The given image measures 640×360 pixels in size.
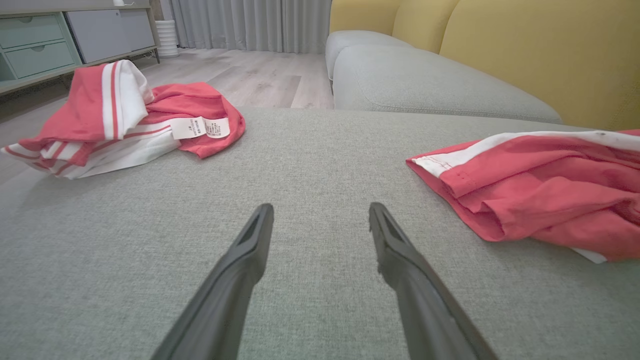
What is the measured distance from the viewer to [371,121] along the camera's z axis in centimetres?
35.9

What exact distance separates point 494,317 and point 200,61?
10.192 feet

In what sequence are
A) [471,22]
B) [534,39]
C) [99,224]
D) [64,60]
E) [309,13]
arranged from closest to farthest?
[99,224]
[534,39]
[471,22]
[64,60]
[309,13]

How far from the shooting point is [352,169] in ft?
0.81

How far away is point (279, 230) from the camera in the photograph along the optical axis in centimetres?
18.4

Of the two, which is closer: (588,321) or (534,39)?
(588,321)

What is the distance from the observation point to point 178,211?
0.20 m

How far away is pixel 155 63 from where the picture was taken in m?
2.41

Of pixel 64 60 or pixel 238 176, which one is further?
pixel 64 60

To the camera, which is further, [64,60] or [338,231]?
[64,60]

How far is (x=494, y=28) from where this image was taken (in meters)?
0.97

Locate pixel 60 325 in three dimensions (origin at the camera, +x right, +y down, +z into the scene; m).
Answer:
(-0.149, 0.077, 0.130)

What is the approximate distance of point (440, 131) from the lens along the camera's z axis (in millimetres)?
332

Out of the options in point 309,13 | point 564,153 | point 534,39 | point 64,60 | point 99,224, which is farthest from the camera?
point 309,13

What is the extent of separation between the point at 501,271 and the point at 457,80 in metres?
0.72

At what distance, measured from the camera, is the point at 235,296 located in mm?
68

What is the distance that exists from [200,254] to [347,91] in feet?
2.62

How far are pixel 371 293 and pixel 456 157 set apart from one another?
0.15 m

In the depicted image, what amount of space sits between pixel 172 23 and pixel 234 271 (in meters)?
3.49

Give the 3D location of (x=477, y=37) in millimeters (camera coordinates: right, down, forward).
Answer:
(711, -698, 1076)

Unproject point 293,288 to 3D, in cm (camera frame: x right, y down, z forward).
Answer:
(-1.7, 6.0, 15.2)

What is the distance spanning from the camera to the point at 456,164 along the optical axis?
21.2cm

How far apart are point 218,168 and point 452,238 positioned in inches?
8.54
